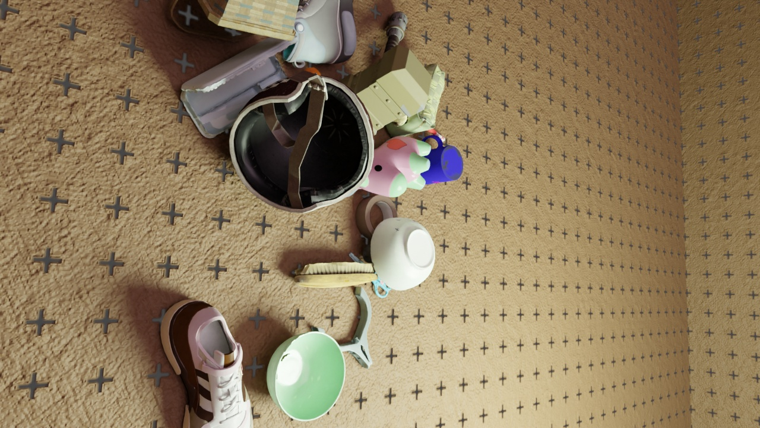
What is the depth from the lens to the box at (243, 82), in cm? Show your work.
Edge pixels: (181, 103), (292, 42)
Real size across the line of sight ≈ 21.5 cm
Size in pixels = √((292 − 181)² + (103 − 42)²) = 127 px
Focal length ≈ 540 px
Distance from the camera = focal length × real size ÷ size in pixels = 540 × 21.5 ÷ 127 = 91.4 cm
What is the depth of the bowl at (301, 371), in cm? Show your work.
Edge pixels: (305, 332), (305, 421)
Real size across the line of sight ≈ 15.8 cm
Size in pixels = 421 − 332 = 89 px
Distance from the camera = focal length × real size ÷ size in pixels = 540 × 15.8 ÷ 89 = 95.9 cm
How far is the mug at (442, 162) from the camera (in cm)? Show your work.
Edge pixels: (436, 134), (436, 183)
Real size across the line of sight ≈ 11.2 cm
Size in pixels = 183 − 134 = 49 px
Distance from the camera = focal length × real size ÷ size in pixels = 540 × 11.2 ÷ 49 = 123.4 cm
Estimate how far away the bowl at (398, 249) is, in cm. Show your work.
Edge pixels: (402, 217), (402, 290)
Real size across the line of sight ≈ 15.0 cm
Size in pixels = 290 − 217 = 73 px
Distance from the camera = focal length × real size ÷ size in pixels = 540 × 15.0 ÷ 73 = 111.0 cm
